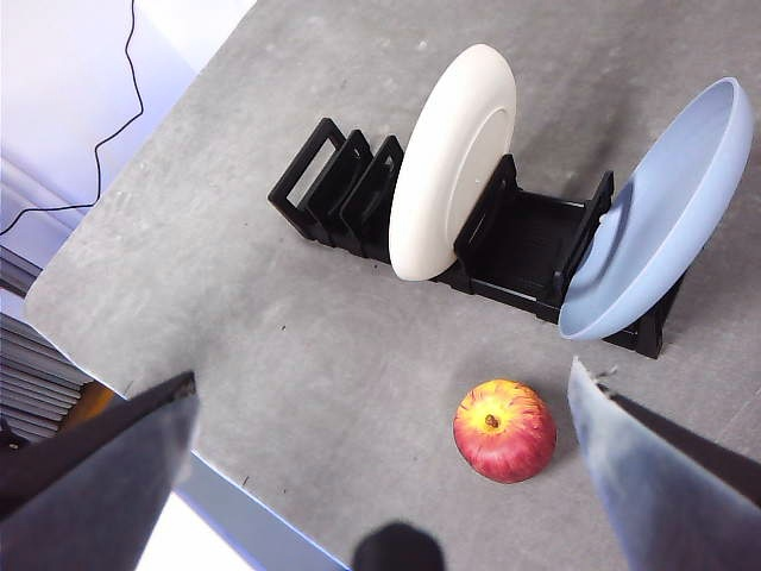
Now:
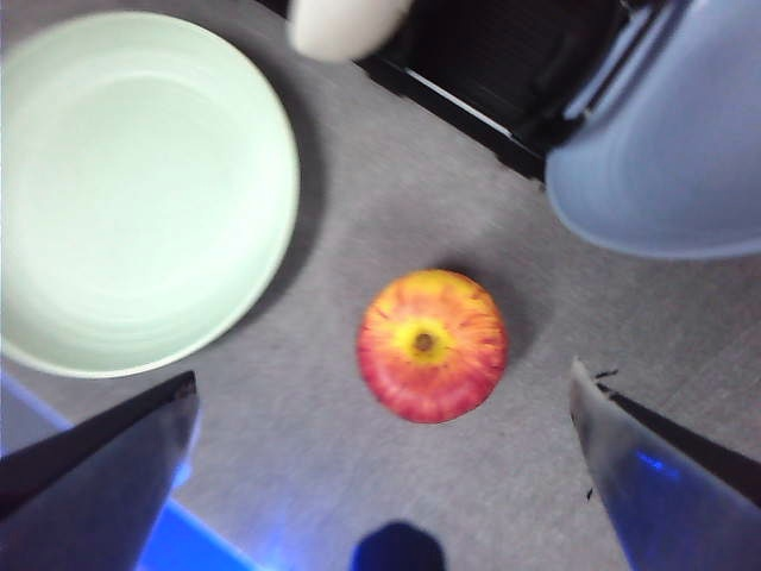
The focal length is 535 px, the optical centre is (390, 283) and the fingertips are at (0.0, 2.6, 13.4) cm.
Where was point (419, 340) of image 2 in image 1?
[487, 418]
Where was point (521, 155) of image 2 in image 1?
[547, 310]
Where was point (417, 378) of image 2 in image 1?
[489, 441]
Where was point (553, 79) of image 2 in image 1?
[562, 265]
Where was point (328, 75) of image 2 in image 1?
[429, 293]
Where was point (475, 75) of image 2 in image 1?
[514, 273]
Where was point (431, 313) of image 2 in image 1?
[491, 401]
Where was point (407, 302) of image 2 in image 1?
[477, 397]
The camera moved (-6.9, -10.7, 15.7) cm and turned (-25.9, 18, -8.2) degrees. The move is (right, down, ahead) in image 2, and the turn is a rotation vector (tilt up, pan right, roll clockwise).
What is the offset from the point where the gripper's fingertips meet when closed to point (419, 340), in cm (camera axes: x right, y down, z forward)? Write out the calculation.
In image 1: (487, 418)
Lens distortion: small
Without the rotation = (487, 418) rotated by (25.9, -18, 8.2) degrees = (313, 171)
Parallax in y = 171 - 340 = -169 px
Pixels from centre = 171 - 283 = -112 px
Depth = (focal length * move down - pixels from centre * move ahead) / parallax = (535 * (-10.7) - (-112) * 15.7) / (-169) = (-5724.5 - (-1758.4)) / (-169) = -3966.1 / (-169) = 23.5 cm
Right of the camera = (x - centre x) * depth / focal length = (419 - 390) * 23.5 / 535 = 1.3 cm
Down from the camera = (y - centre y) * depth / focal length = (340 - 283) * 23.5 / 535 = 2.5 cm
Offset = (right, down, depth) - fingertips = (1.3, 2.5, 23.5) - (0.0, 2.6, 13.4) = (1.3, -0.1, 10.1) cm
Between the fingers? no
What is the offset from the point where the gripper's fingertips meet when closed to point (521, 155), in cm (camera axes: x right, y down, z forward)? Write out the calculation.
In image 1: (547, 310)
Lens distortion: small
Without the rotation = (547, 310) rotated by (25.9, -18, 8.2) degrees = (390, 70)
Parallax in x = 390 - 521 = -131 px
Pixels from centre = 390 - 390 = 0 px
Depth = (focal length * move right - pixels from centre * move ahead) / parallax = (535 * (-6.9) - 0 * 15.7) / (-131) = (-3691.5 - 0) / (-131) = -3691.5 / (-131) = 28.2 cm
Right of the camera = (x - centre x) * depth / focal length = (521 - 390) * 28.2 / 535 = 6.9 cm
Down from the camera = (y - centre y) * depth / focal length = (155 - 283) * 28.2 / 535 = -6.7 cm
Offset = (right, down, depth) - fingertips = (6.9, -6.7, 28.2) - (0.0, 2.6, 13.4) = (6.9, -9.3, 14.8) cm
Between the fingers? no
